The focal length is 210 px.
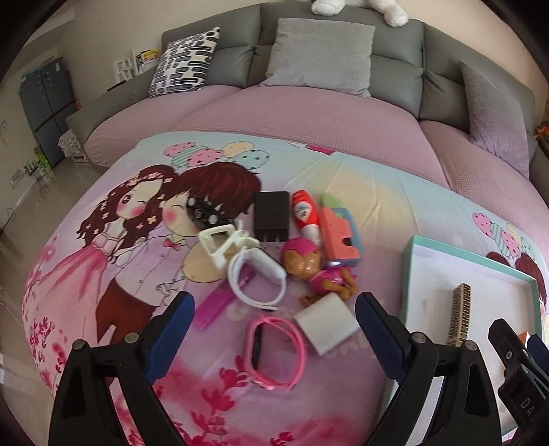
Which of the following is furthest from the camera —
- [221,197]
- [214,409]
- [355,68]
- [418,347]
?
[355,68]

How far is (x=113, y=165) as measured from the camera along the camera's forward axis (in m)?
0.38

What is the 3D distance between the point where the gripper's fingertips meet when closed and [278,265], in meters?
0.06

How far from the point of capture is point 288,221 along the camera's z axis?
8.59 inches

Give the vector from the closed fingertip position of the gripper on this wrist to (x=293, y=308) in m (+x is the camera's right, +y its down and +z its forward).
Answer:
(0.019, 0.033, 0.058)

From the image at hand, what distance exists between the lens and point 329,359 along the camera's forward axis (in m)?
0.16

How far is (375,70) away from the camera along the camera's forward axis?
0.56 meters

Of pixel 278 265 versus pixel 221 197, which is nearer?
pixel 278 265

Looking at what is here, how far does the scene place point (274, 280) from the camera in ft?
0.65

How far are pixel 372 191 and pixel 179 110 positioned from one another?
0.73 meters

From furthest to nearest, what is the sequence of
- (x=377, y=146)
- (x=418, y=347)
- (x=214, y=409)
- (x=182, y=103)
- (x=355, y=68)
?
(x=182, y=103), (x=355, y=68), (x=377, y=146), (x=214, y=409), (x=418, y=347)

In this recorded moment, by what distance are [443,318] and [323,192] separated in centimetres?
21.9

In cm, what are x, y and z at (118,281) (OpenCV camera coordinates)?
(-19.1, 5.5, 20.4)

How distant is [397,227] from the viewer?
0.770 ft

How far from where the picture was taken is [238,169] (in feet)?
1.01

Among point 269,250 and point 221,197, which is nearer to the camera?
point 269,250

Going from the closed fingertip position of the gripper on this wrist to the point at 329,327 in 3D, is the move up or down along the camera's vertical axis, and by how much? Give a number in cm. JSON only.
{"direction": "down", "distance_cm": 3.9}

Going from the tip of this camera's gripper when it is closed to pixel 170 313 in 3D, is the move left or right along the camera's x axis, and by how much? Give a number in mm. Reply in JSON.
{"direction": "left", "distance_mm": 48}

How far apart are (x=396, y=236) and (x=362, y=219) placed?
0.158ft

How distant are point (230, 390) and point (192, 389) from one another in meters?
0.04

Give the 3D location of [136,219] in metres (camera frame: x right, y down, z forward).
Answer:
(-0.202, -0.025, 0.263)

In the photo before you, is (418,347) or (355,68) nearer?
(418,347)

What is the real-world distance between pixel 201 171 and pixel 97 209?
0.698 ft

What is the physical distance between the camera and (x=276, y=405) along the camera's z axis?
134mm

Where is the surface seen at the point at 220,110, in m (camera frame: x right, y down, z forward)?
(-0.154, -0.364, 0.521)

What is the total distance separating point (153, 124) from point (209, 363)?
2.484 feet

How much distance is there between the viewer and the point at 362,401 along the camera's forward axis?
12.9cm
